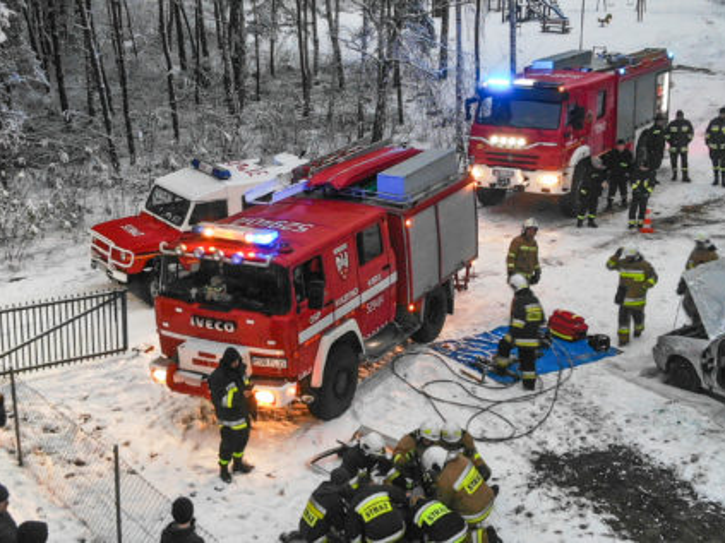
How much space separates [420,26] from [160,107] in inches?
355

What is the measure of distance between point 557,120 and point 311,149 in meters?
9.70

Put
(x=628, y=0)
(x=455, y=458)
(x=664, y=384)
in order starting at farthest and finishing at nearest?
(x=628, y=0), (x=664, y=384), (x=455, y=458)

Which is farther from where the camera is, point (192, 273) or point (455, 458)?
point (192, 273)

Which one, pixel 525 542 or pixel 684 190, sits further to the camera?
pixel 684 190

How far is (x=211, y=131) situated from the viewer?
28214mm

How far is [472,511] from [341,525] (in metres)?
1.08

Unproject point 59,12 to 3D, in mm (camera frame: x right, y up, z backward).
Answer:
(-9895, 8447, -33061)

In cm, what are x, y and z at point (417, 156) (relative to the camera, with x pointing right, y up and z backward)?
(75, 157, -1382)

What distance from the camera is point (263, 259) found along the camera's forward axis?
35.0ft

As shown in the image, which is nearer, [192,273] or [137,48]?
[192,273]

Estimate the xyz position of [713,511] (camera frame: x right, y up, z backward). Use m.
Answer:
(3.42, -2.33, -9.81)

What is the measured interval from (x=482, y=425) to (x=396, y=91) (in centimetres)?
2379

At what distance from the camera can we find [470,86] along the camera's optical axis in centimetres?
2981

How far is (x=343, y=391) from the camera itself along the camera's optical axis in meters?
11.8

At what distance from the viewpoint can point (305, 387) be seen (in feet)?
37.0

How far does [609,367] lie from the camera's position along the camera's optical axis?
13277mm

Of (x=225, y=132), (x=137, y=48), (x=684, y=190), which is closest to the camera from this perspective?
(x=684, y=190)

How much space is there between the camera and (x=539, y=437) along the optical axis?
11.4 m

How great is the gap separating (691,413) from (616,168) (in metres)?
9.59

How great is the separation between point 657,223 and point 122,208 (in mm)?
11567

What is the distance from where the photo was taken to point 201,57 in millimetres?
37725

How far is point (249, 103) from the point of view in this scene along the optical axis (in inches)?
1347
